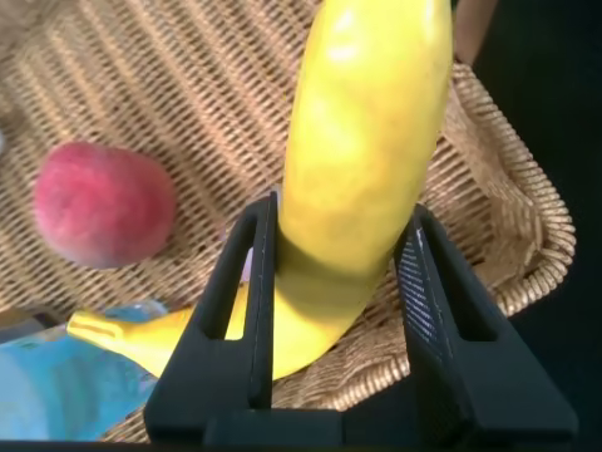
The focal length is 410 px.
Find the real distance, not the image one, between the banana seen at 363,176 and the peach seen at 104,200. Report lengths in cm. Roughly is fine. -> About 15 cm.
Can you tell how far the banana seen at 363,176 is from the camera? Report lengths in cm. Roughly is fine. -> About 10 cm.
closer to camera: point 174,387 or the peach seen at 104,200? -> Point 174,387.
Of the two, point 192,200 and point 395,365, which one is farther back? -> Point 192,200.
